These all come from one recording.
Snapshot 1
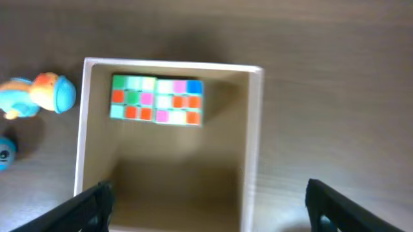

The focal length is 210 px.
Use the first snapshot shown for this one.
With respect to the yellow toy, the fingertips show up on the right side of the frame.
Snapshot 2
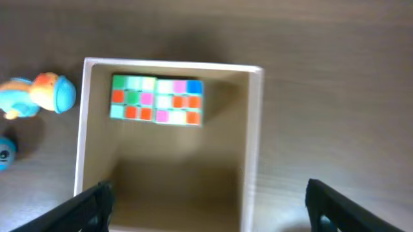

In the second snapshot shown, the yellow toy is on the left.
